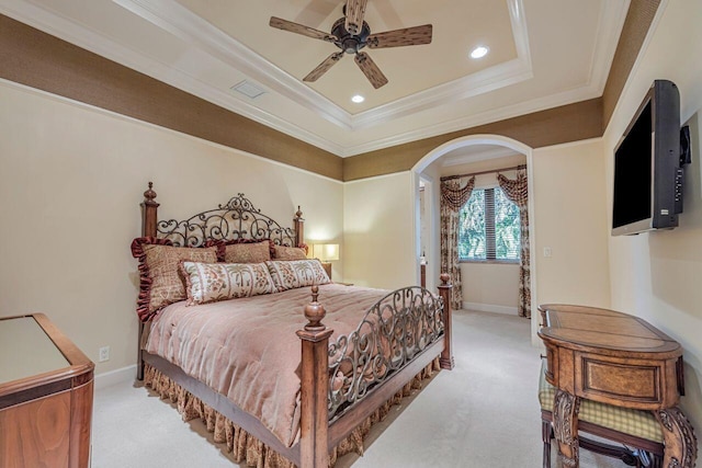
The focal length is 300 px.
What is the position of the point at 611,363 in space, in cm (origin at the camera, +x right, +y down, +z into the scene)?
(108, 53, 123)

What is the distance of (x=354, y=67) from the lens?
3199 mm

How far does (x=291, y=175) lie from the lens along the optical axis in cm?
450

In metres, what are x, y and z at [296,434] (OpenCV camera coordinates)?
(-0.26, 0.96, 1.43)

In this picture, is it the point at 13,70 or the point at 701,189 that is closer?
the point at 701,189

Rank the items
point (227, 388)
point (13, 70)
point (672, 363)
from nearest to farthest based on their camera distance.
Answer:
point (672, 363)
point (227, 388)
point (13, 70)

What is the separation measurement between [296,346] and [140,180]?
95.5 inches

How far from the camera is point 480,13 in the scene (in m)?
2.48

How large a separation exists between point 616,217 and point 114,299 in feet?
13.4

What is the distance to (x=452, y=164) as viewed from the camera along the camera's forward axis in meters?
6.08

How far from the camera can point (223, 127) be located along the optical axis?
3621 millimetres

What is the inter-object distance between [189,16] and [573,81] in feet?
12.7

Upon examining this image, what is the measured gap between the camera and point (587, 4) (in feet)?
7.42

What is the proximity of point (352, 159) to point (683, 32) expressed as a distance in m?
4.41

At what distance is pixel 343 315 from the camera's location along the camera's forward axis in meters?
2.15

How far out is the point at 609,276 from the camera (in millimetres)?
3188

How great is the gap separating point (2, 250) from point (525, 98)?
5158 millimetres

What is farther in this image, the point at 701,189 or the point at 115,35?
the point at 115,35

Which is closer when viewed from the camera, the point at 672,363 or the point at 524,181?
the point at 672,363

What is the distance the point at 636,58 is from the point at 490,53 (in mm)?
1278

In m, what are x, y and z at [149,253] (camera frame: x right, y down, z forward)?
(-1.80, 0.18, 2.67)

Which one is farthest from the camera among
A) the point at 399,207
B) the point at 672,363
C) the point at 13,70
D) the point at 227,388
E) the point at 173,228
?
the point at 399,207

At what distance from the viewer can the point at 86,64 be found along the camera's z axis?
2.56 meters
